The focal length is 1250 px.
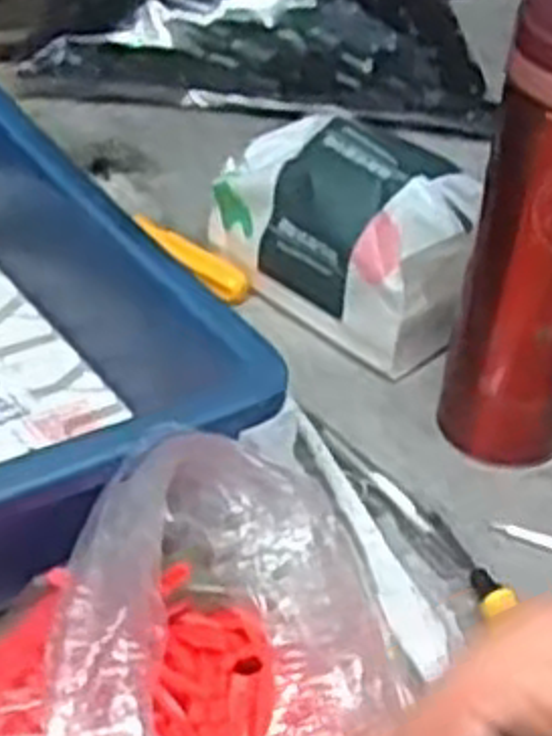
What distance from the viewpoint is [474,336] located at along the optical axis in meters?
0.53

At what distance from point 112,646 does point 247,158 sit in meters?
0.33

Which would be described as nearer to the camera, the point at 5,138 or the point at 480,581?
the point at 480,581

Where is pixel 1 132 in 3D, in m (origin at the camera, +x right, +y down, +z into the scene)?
(-0.114, -0.096, 0.566)

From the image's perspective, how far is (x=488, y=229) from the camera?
1.653ft

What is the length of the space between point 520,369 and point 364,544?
0.10 meters

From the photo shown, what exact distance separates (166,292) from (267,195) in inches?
5.04

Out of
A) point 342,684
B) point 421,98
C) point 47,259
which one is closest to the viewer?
point 342,684

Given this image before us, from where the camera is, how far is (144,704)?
0.34 metres

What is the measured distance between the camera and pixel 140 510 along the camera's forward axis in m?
0.39

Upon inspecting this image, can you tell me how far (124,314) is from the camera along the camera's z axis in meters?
0.52

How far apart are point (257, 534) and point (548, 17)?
20.2 centimetres

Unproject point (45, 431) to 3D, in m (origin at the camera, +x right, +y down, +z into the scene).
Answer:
(-0.092, 0.027, 0.521)

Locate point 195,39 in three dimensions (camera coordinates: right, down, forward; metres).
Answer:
(-0.042, -0.177, 0.733)

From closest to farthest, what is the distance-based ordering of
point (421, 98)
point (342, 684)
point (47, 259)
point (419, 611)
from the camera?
1. point (342, 684)
2. point (419, 611)
3. point (47, 259)
4. point (421, 98)

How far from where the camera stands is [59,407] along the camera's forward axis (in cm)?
53.5

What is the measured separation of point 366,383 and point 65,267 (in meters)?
0.14

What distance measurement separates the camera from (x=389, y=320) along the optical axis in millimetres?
566

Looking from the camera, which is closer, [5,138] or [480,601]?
[480,601]

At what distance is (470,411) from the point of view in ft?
1.79

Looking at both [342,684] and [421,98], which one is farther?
[421,98]

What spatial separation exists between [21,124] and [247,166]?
104mm

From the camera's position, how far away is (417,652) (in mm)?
454
